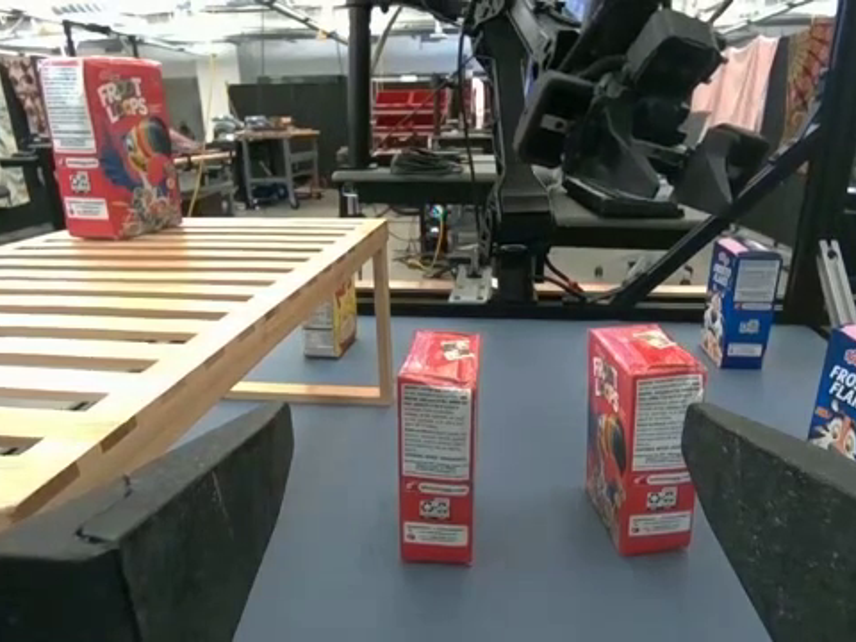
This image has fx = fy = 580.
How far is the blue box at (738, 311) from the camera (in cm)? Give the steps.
Physical size ≈ 13.0 cm
Endpoints: (730, 369), (749, 242)
Size in the image = √((749 - 730)² + (369 - 242)²) = 128 px
Depth = focal length · physical size / size in the image = 580 · 13.0 / 128 = 58.9 cm
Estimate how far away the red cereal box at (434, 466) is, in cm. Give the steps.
Physical size ≈ 13.2 cm
Endpoints: (431, 560), (440, 332)
Size in the image = √((440 - 431)² + (560 - 332)²) = 228 px
Depth = focal length · physical size / size in the image = 580 · 13.2 / 228 = 33.6 cm
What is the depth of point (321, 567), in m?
0.336
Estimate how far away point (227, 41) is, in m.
5.187
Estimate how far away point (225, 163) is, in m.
5.123
